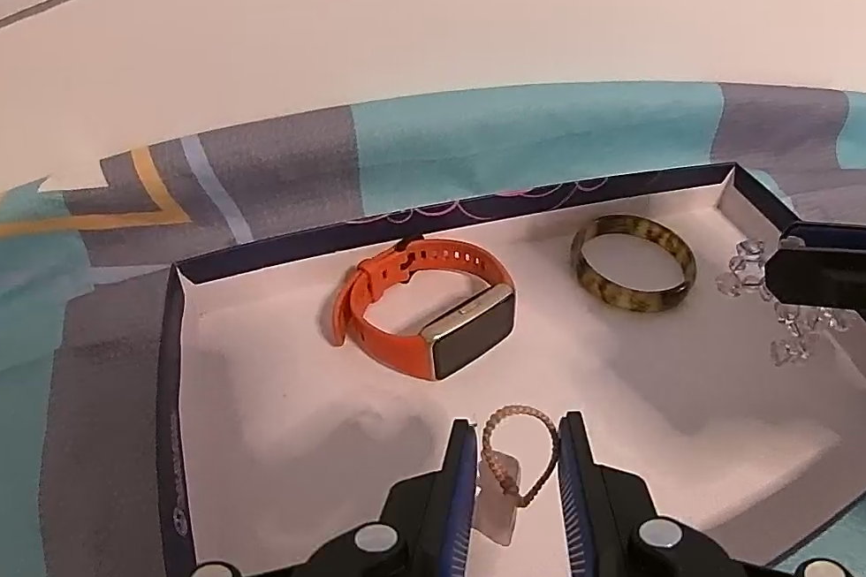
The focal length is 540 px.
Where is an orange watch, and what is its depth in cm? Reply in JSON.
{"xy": [467, 331], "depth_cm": 19.8}
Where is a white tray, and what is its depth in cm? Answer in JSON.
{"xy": [300, 435], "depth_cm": 17.9}
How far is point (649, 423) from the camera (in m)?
0.198
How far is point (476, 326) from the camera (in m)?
0.201
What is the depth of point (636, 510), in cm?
8.6
